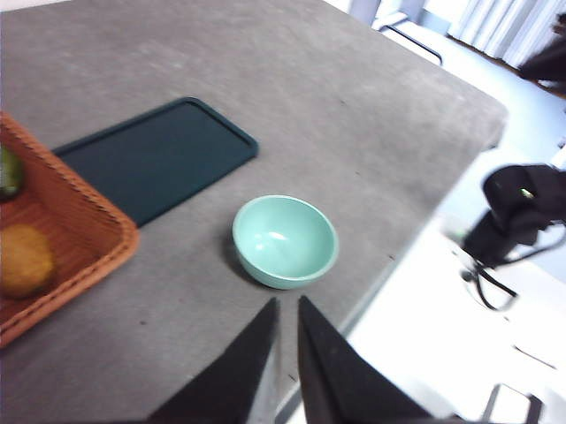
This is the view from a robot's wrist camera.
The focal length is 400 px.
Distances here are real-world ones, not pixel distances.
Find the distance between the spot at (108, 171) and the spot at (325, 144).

The direct distance between the spot at (108, 171) and the spot at (325, 144) works out to 0.336 m.

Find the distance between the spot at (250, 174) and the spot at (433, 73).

The direct distance between the spot at (250, 174) and the spot at (433, 73) works out to 0.603 m.

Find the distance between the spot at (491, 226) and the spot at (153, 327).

The direct distance between the spot at (491, 226) and the spot at (153, 327) works out to 0.429 m.

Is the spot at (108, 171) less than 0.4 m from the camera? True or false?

false

